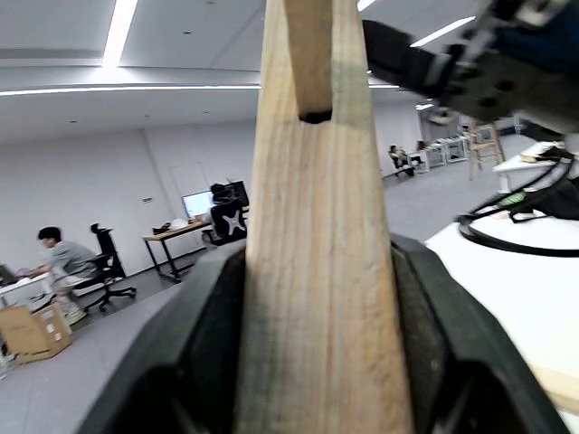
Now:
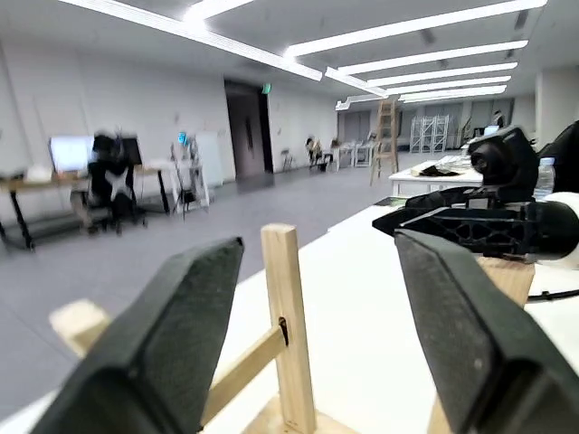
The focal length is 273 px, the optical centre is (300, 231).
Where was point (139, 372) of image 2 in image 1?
on the gripper
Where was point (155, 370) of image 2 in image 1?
on the gripper
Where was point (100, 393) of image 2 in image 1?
on the gripper
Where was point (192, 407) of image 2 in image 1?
on the gripper
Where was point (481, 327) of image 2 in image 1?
on the gripper
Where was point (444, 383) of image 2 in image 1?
on the gripper
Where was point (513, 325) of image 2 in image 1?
on the gripper
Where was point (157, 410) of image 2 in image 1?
on the gripper
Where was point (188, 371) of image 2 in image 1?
on the gripper
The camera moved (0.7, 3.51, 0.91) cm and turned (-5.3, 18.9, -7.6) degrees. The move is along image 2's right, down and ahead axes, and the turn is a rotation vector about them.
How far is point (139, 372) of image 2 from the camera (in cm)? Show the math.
In image 1: it moves with the camera, so can't triangulate
Estimated depth ≈ 4.8 cm
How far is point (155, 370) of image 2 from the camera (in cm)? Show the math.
In image 1: it moves with the camera, so can't triangulate
Estimated depth ≈ 5.3 cm
